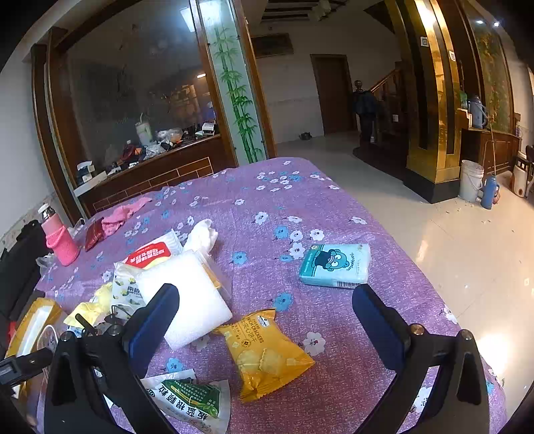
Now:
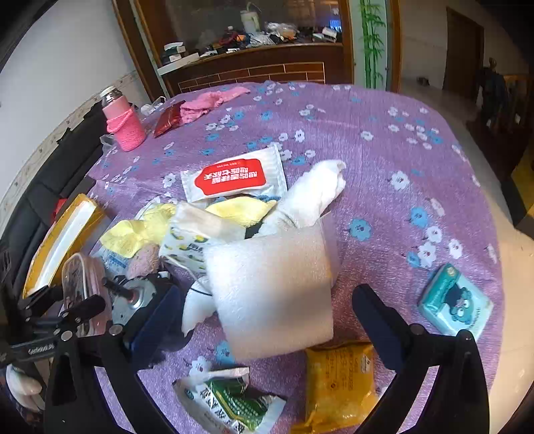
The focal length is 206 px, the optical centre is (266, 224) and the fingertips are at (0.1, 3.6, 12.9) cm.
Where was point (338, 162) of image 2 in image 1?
[209, 221]
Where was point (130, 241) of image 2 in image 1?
[88, 317]
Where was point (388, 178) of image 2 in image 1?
[253, 220]
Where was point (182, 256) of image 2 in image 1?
[125, 304]
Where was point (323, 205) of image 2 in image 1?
[205, 249]
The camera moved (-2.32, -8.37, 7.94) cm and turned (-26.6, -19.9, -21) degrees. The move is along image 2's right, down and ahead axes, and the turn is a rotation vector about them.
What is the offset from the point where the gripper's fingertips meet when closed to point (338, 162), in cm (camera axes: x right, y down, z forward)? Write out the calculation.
Same point in image 1: (209, 221)
Lens distortion: too large to triangulate
Depth by eye ≈ 16.2 cm
Right of the camera ≈ 6.2 cm
Down from the camera ≈ -5.3 cm
From the fingertips = (right, down, depth) − fingertips = (6.2, -5.3, 16.2) − (0.1, 3.6, 12.9) = (6.1, -8.9, 3.3) cm
Between the fingers? no
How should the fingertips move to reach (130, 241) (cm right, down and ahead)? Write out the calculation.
Same point in image 1: (88, 317)
Lens distortion: too large to triangulate
Depth by eye ≈ 20.3 cm
Right of the camera ≈ -16.0 cm
Down from the camera ≈ 2.0 cm
From the fingertips = (right, down, depth) − fingertips = (-16.0, 2.0, 20.3) − (0.1, 3.6, 12.9) = (-16.1, -1.6, 7.4) cm
Between the fingers? no
